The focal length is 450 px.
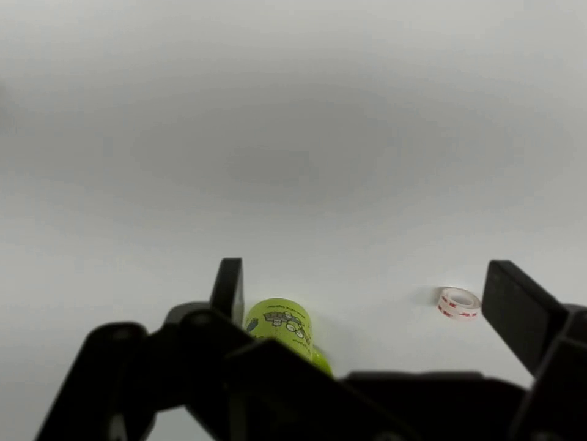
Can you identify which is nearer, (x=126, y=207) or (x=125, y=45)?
(x=125, y=45)

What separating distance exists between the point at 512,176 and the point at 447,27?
0.166 meters

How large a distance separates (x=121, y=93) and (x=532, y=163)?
0.425 meters

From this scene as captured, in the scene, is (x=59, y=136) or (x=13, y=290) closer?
(x=59, y=136)

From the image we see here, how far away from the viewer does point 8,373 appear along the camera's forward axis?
606 millimetres

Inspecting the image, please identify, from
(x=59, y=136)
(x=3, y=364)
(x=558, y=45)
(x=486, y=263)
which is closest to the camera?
(x=558, y=45)

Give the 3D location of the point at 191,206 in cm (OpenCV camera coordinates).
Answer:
(-11.5, -1.5, 49.8)

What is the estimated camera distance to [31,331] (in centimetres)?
57.6

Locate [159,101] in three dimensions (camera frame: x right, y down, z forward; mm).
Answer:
(-136, -120, 453)

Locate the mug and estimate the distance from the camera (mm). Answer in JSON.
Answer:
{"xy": [279, 321], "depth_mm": 496}

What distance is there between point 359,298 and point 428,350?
117 mm

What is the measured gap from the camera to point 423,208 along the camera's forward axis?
490 mm

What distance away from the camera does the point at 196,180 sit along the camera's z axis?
0.486m

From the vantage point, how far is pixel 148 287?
1.781 ft

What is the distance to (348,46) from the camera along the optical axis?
1.400 feet

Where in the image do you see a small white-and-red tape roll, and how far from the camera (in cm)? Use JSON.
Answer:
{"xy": [457, 312], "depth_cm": 50.0}

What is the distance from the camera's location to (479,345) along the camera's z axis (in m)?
0.561

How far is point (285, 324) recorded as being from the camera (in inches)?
19.42

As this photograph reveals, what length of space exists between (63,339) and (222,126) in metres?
0.359
